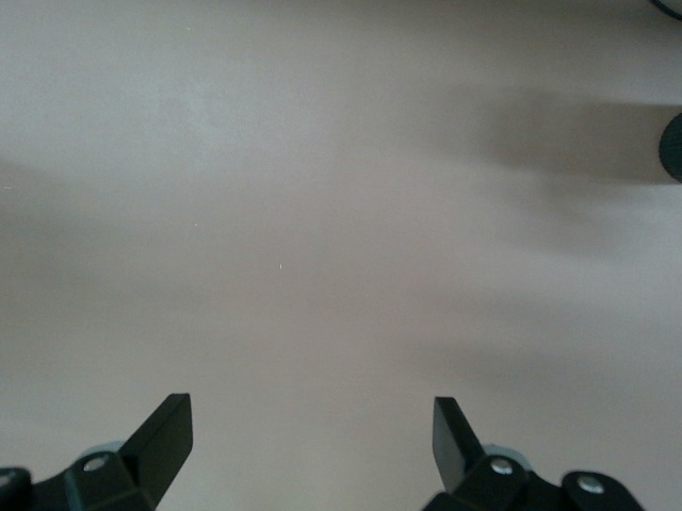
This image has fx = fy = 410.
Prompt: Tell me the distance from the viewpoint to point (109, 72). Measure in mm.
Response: 546

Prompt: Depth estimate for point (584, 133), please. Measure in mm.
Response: 517

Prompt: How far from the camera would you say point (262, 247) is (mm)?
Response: 569

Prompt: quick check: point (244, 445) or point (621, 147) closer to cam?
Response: point (621, 147)

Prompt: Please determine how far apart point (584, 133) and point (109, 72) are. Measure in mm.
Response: 625

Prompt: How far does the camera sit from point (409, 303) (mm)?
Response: 567

